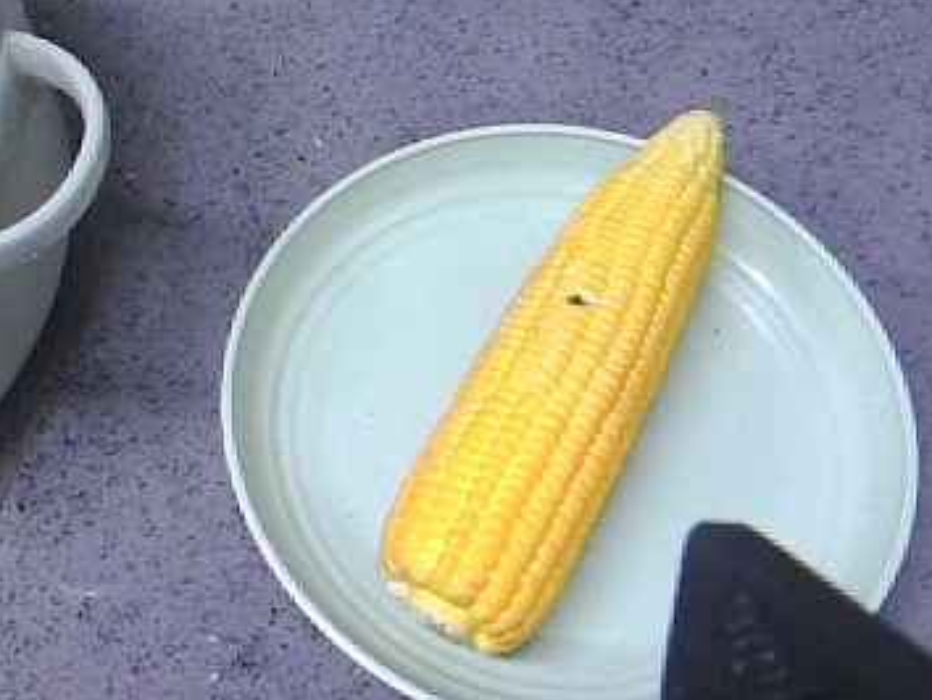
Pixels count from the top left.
The photo places the white plate at a depth of 39cm.
The span of the brighter cob at 509,485 from edge to edge is 5cm.
